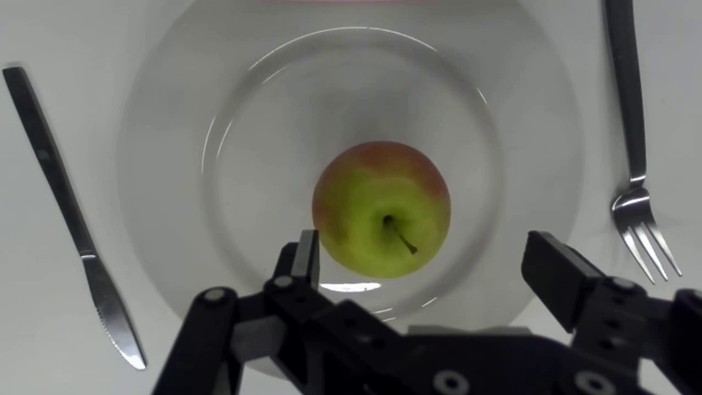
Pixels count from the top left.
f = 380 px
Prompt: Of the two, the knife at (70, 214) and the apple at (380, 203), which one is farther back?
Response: knife

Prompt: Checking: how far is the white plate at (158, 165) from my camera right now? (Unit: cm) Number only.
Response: 20.4

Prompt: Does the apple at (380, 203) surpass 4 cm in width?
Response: yep

